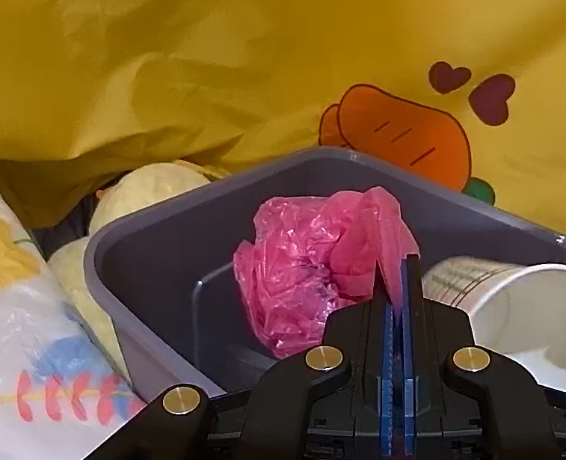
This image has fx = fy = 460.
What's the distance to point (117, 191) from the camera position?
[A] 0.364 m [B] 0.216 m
A
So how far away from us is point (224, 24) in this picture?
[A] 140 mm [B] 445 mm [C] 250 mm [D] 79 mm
B
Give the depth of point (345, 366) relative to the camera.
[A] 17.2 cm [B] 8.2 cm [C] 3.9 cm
B
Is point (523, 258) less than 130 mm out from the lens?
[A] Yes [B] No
B
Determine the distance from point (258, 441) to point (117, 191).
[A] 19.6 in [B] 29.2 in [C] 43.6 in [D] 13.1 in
D
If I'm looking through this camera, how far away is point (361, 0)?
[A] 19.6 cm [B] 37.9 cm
B
